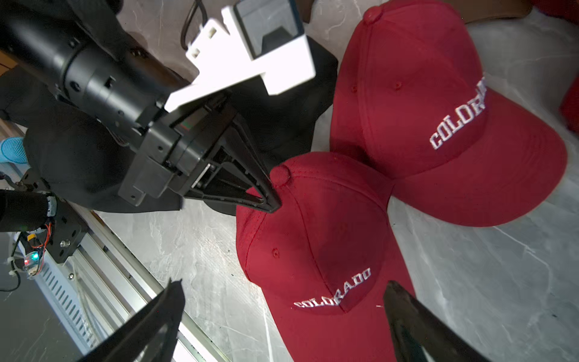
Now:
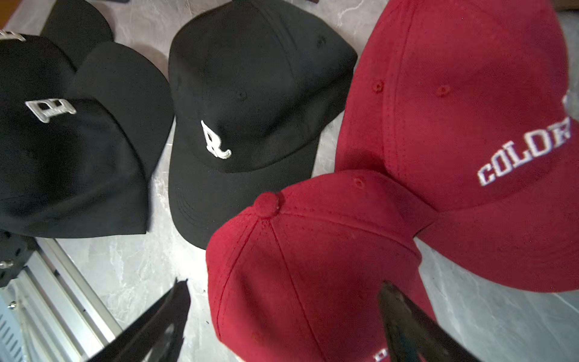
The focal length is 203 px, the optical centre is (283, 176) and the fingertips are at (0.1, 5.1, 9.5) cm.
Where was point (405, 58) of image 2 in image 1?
[369, 67]
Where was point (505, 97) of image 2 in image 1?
[437, 86]
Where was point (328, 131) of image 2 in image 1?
[321, 121]
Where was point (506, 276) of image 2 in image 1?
[459, 216]
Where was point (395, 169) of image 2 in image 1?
[373, 145]
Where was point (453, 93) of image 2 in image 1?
[403, 86]
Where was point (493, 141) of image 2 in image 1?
[436, 116]
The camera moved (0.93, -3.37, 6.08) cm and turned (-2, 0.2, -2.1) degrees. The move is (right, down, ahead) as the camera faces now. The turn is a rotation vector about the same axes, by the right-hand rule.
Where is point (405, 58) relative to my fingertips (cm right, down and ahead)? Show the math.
In image 1: (369, 67)
Lens distortion: small
Corrected for the turn = (369, 67) rotated by (2, -0.2, 2.1) degrees = (374, 61)
Shift in x = 374 - 405 = -31 px
Pixels from centre = 374 - 283 = 91 px
Depth = (focal length * move right - pixels from centre * move ahead) / shift = (203 * 0.93 - 91 * 6.08) / (-31) = (188.79 - 553.28) / (-31) = -364.49 / (-31) = 11.8 cm
Right of the camera: about 7.2 cm
Down from the camera: about -6.5 cm
From the fingertips = (right, down, depth) - fingertips = (7.2, -6.5, 11.8) - (0.1, 5.1, 9.5) = (7.1, -11.6, 2.3) cm
Would the fingertips close on that exact spot? no
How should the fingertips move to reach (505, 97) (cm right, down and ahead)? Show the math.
In image 1: (437, 86)
Lens distortion: small
Corrected for the turn = (437, 86) rotated by (2, -0.2, 2.1) degrees = (442, 83)
Shift in x = 442 - 505 = -63 px
Pixels from centre = 442 - 283 = 159 px
Depth = (focal length * move right - pixels from centre * move ahead) / shift = (203 * 0.93 - 159 * 6.08) / (-63) = (188.79 - 966.72) / (-63) = -777.93 / (-63) = 12.3 cm
Right of the camera: about 13.5 cm
Down from the camera: about -4.5 cm
From the fingertips = (right, down, depth) - fingertips = (13.5, -4.5, 12.3) - (0.1, 5.1, 9.5) = (13.4, -9.6, 2.8) cm
Would the fingertips close on that exact spot? no
